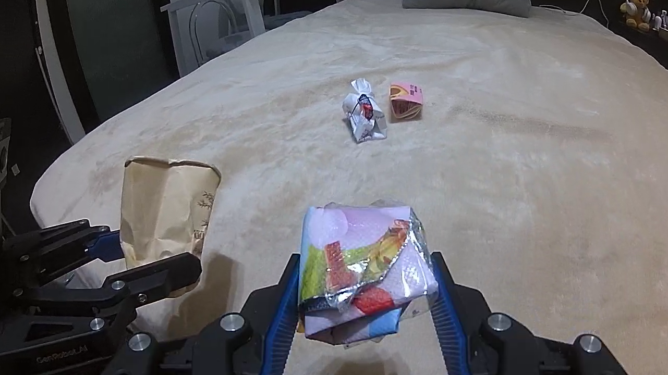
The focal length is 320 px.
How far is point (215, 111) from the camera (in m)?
0.449
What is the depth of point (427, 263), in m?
0.104
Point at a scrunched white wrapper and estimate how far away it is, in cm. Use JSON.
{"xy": [365, 112], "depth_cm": 34.3}
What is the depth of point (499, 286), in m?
0.195
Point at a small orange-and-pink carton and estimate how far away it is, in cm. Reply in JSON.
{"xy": [407, 102], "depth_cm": 37.2}
